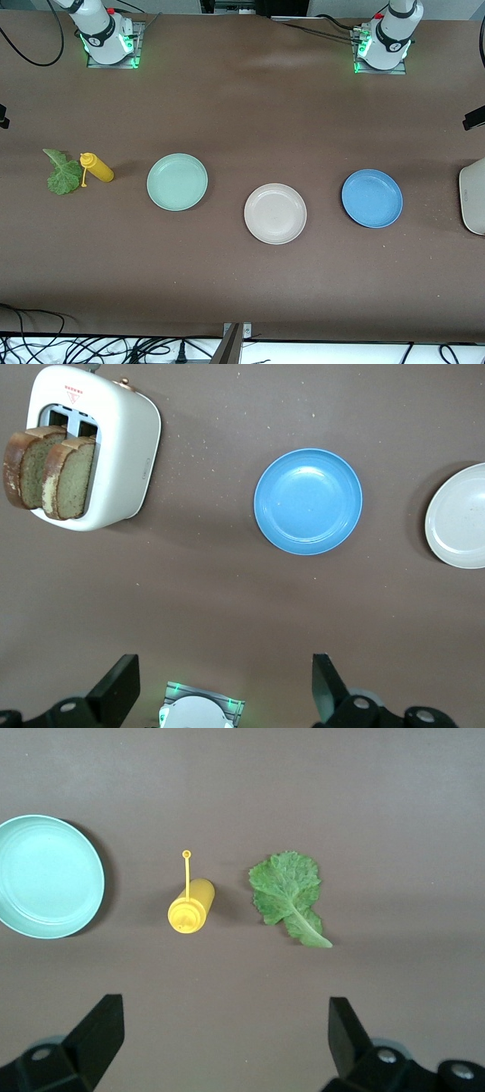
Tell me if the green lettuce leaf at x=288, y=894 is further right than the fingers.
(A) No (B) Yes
B
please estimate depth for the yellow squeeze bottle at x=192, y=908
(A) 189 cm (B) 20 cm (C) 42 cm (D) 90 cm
C
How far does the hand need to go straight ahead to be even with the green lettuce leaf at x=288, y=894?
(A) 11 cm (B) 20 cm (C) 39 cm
C
